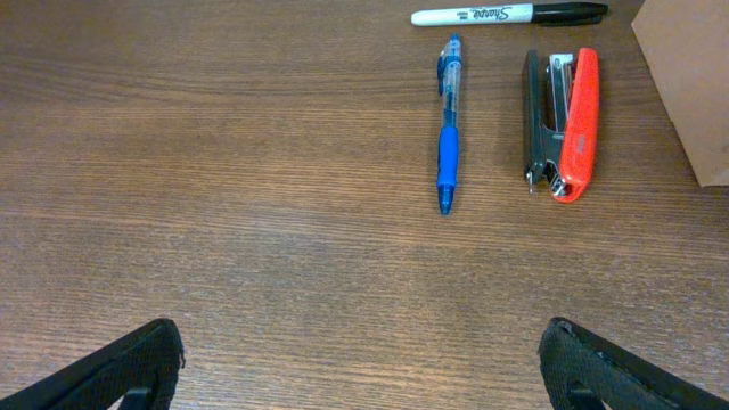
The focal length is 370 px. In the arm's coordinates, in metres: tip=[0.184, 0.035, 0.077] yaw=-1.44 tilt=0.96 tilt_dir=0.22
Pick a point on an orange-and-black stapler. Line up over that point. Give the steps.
Orange-and-black stapler: at (560, 113)
Spot straight below the gripper: (386, 368)
Gap right in the picture ≈ 0.103 m
Gap up in the picture ≈ 0.131 m
Picture right, in the arm's axes = (cos(yaw), sin(yaw)) = (cos(-1.44), sin(-1.44)) = (0.130, -0.991)
Picture up, in the arm's axes = (-sin(yaw), cos(yaw)) = (0.991, 0.130)
Move = gap right × picture right + gap up × picture up = 0.103 × (0.130, -0.991) + 0.131 × (0.991, 0.130) = (0.143, -0.085) m
Goal = tip + move = (0.184, 0.035) + (0.143, -0.085) = (0.327, -0.050) m
Distance to move = √(0.143² + (-0.085)²) = 0.166 m
Lined up before the move (within 0.02 m)? 0.166 ≥ 0.02, so no
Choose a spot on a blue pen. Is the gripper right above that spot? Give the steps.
Blue pen: at (449, 62)
Spot straight below the gripper: (386, 368)
Gap right in the picture ≈ 0.046 m
Gap up in the picture ≈ 0.191 m
Picture right, in the arm's axes = (cos(yaw), sin(yaw)) = (cos(-1.44), sin(-1.44)) = (0.130, -0.991)
Picture up, in the arm's axes = (-sin(yaw), cos(yaw)) = (0.991, 0.130)
Move = gap right × picture right + gap up × picture up = 0.046 × (0.130, -0.991) + 0.191 × (0.991, 0.130) = (0.195, -0.021) m
Goal = tip + move = (0.184, 0.035) + (0.195, -0.021) = (0.379, 0.014) m
Distance to move = √(0.195² + (-0.021)²) = 0.196 m
Lined up (within 0.02 m)? 0.196 ≥ 0.02, so no
